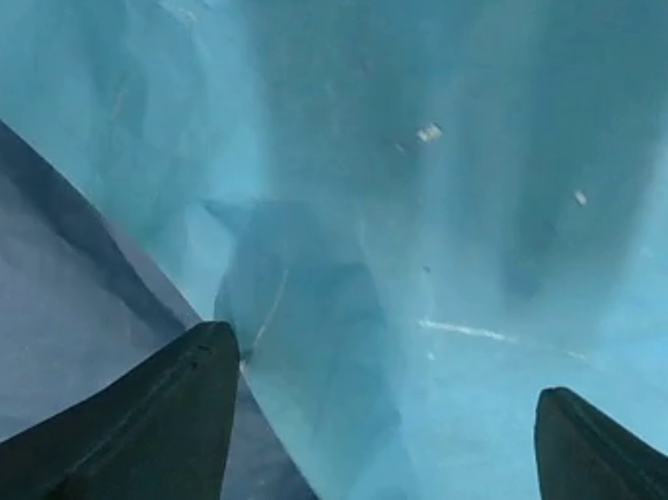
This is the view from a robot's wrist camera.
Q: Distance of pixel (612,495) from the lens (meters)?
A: Around 0.095 m.
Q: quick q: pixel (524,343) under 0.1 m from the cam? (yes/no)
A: no
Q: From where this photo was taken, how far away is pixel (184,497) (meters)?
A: Looks like 0.119 m.
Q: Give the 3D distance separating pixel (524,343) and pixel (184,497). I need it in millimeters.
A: Somewhere around 89 mm.
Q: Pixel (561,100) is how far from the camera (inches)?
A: I'd say 5.8 in.
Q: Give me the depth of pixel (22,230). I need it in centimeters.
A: 18.5 cm from the camera.
